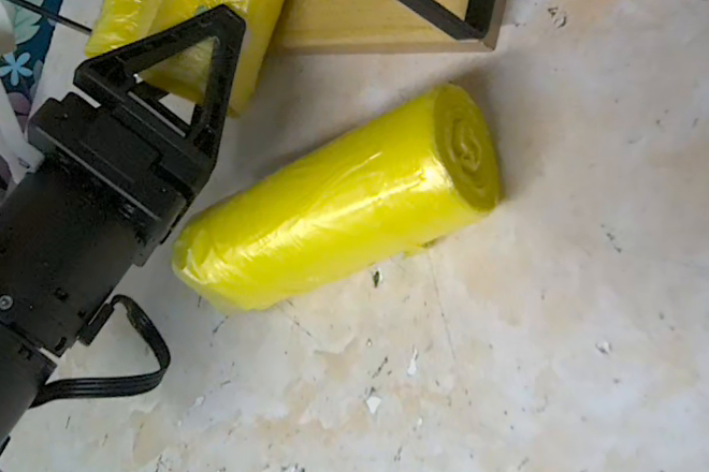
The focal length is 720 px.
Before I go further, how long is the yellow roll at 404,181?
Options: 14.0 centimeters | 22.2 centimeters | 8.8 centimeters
14.0 centimeters
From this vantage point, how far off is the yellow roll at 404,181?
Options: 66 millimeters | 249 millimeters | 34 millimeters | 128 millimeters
249 millimeters
